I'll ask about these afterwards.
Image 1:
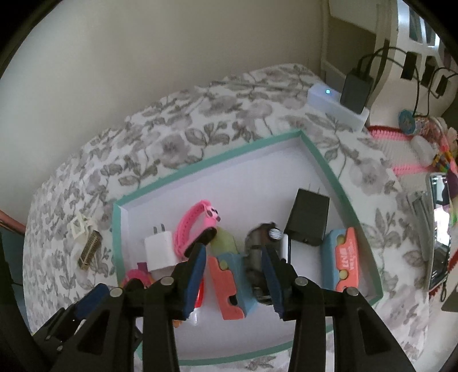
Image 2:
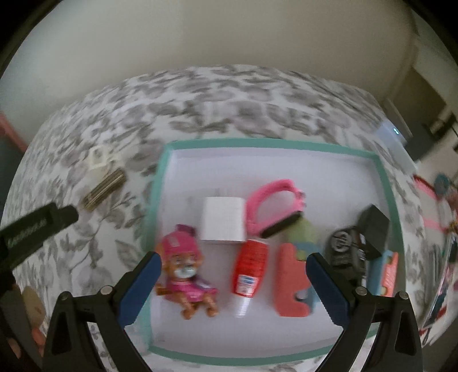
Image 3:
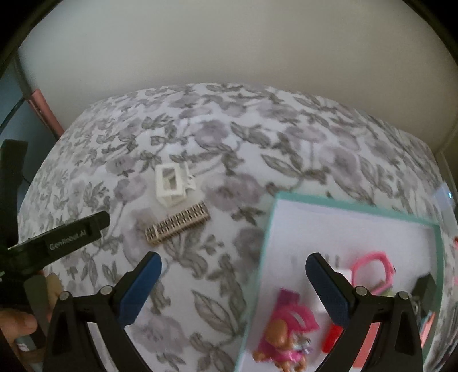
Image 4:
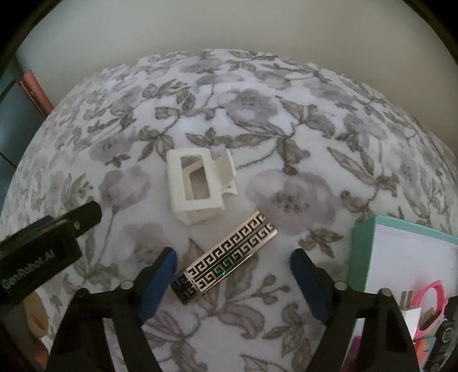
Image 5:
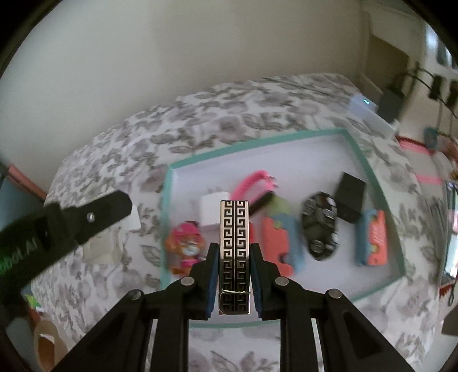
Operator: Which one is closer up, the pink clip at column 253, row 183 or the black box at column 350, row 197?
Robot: the black box
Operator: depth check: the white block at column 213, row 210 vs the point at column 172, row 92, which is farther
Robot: the point at column 172, row 92
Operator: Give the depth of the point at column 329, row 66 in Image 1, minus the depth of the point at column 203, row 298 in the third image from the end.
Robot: 0.163 meters
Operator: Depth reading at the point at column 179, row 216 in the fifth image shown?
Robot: approximately 0.253 meters
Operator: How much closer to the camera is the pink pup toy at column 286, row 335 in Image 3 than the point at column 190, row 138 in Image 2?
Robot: 0.133 meters
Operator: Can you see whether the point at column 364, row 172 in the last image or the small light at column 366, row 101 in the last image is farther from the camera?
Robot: the small light at column 366, row 101 in the last image
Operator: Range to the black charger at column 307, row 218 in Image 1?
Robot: approximately 0.165 meters
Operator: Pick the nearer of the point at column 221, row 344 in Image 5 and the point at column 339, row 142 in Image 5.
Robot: the point at column 221, row 344 in Image 5
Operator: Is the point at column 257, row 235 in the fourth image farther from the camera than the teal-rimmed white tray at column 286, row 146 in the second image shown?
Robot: no
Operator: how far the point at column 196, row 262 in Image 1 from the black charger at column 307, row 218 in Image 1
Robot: approximately 0.120 meters
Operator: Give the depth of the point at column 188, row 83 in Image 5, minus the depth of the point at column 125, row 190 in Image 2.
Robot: 0.216 meters
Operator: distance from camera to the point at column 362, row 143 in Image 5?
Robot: approximately 0.234 meters
